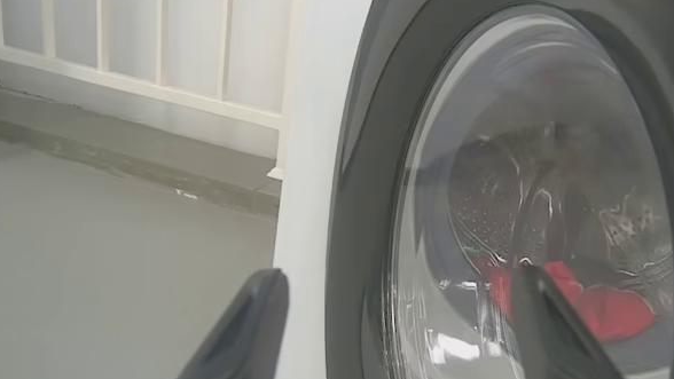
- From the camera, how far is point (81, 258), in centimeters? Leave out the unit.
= 109.7
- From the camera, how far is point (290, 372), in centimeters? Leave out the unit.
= 60.7
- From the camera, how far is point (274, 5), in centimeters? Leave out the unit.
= 115.8
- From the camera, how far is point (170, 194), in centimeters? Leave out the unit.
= 138.8
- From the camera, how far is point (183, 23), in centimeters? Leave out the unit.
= 122.9
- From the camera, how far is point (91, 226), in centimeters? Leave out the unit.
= 121.2
